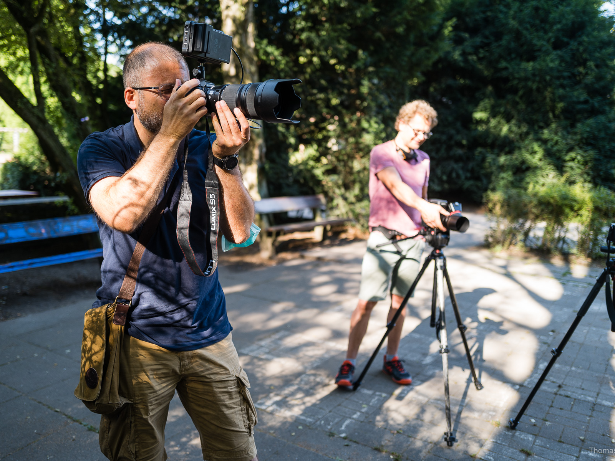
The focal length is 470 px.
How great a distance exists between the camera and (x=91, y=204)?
152cm

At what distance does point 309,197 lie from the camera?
29.6 ft

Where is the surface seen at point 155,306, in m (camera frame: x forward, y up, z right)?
(1.67, -0.27, -0.54)

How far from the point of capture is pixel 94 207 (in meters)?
1.51

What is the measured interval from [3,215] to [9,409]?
5209mm

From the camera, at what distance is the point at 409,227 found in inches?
135

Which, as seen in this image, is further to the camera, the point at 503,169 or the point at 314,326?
the point at 503,169

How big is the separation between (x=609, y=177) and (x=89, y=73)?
11.7 m

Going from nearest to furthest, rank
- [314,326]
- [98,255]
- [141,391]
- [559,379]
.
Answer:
[141,391] → [559,379] → [314,326] → [98,255]

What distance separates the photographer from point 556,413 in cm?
307

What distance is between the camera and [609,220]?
22.9ft

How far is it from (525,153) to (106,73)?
10.9 meters

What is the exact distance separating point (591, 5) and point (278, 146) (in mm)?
10370

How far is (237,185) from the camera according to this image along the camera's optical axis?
1.75m

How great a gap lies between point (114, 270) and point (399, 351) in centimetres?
299

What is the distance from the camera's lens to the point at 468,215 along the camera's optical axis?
1280 cm

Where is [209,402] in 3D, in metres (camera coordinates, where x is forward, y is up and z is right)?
(1.75, -0.64, -0.37)

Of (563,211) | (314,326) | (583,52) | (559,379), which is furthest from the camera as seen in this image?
(583,52)

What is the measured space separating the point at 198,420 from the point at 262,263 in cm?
580

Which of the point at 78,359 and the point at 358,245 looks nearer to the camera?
the point at 78,359

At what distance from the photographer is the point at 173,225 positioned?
1.70m

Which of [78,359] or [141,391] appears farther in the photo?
[78,359]

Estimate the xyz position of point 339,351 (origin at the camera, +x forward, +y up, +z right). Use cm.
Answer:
(415, -106, 28)
